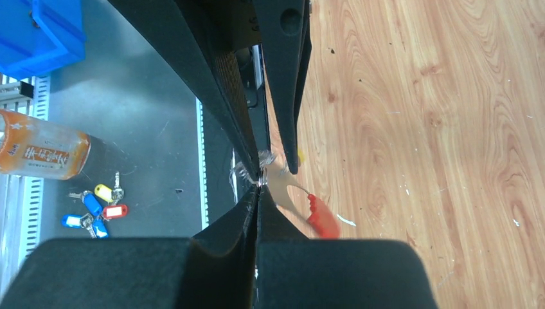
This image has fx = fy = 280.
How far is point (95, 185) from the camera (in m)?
0.531
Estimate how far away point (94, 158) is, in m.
0.543
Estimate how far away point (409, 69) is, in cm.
47.1
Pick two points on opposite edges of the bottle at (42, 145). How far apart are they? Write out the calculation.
Physical size ≈ 9.9 cm
Endpoints: (39, 177), (46, 121)
Apparent size = √((46 − 39)² + (177 − 121)²) = 56 px
